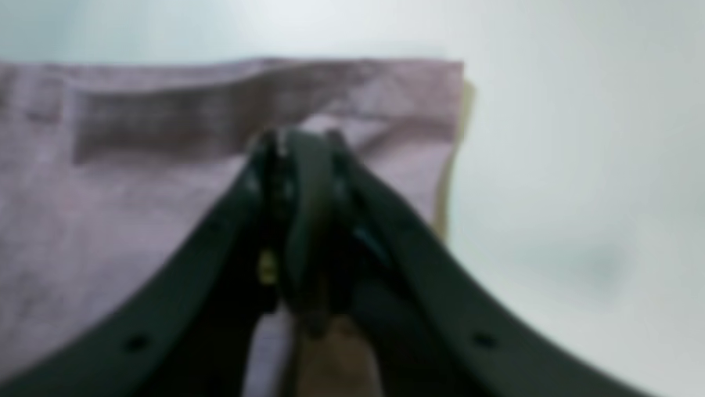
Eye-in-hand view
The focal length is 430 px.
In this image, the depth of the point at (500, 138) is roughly 11.0 cm.
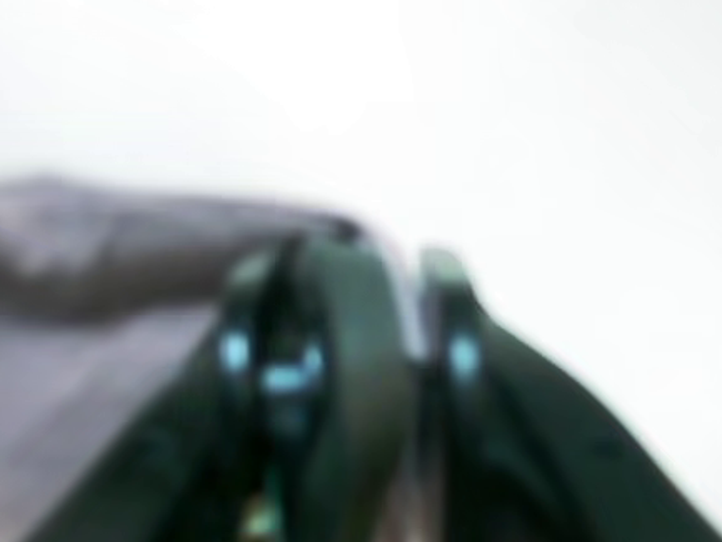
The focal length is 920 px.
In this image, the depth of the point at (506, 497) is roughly 8.6 cm.
